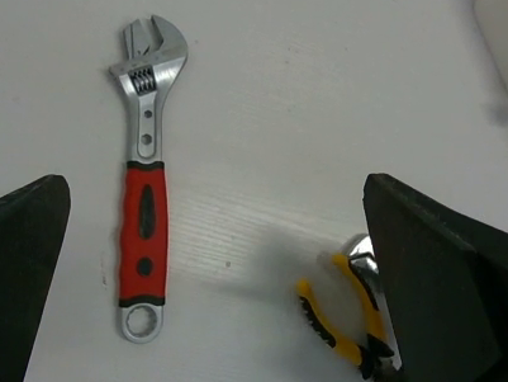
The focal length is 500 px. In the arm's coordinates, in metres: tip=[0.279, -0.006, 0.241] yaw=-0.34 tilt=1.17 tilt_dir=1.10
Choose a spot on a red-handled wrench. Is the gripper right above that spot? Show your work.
Red-handled wrench: pixel (156, 59)
Where the gripper would land: (134, 233)
Offset right in the picture ≈ 0.011 m
Offset up in the picture ≈ 0.137 m
Picture right, in the arm's axes = (cos(yaw), sin(yaw)) = (cos(-0.34), sin(-0.34)) = (0.943, -0.333)
Picture up, in the arm's axes = (-sin(yaw), cos(yaw)) = (0.333, 0.943)
Move = offset right * picture right + offset up * picture up = 0.011 * (0.943, -0.333) + 0.137 * (0.333, 0.943) = (0.056, 0.126) m
New position = tip + move = (0.279, -0.006) + (0.056, 0.126) = (0.335, 0.120) m
Length of the move = sqrt(0.056^2 + 0.126^2) = 0.138 m
Lined up (within 0.02 m)? 0.138 >= 0.02, so no
